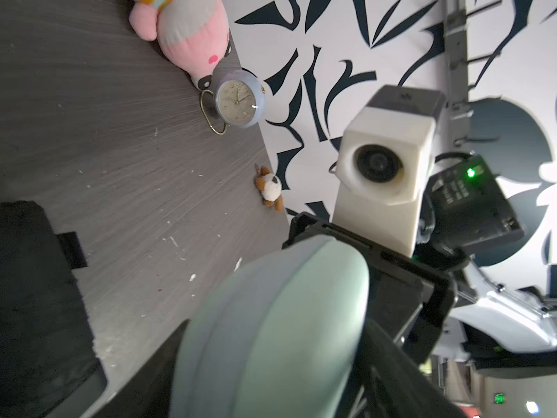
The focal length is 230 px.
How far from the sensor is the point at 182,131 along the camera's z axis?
34.6cm

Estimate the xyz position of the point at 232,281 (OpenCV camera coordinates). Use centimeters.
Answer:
(-1.5, 2.2, 7.8)

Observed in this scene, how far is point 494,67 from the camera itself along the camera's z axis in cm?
47.5

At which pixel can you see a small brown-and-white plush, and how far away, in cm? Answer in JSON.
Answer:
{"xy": [272, 188], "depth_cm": 54.3}

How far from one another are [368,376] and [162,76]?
0.39 metres

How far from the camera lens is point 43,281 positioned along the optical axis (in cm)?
16.0

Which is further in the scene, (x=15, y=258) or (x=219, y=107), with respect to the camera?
(x=219, y=107)

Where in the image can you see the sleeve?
(268, 326)

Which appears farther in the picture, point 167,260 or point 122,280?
point 167,260

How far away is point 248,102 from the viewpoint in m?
0.38

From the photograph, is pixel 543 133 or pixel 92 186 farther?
pixel 543 133

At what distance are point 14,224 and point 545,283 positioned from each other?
99.7cm

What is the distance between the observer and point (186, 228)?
1.076 ft

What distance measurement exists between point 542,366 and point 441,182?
11.83 inches

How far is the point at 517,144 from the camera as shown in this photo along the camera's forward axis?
1.692 feet

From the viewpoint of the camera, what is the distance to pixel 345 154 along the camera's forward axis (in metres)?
0.11

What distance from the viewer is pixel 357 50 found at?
0.53 m

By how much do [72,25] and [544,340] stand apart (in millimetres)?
593

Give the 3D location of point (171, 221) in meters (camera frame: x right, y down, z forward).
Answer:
(-0.140, 0.015, 0.306)
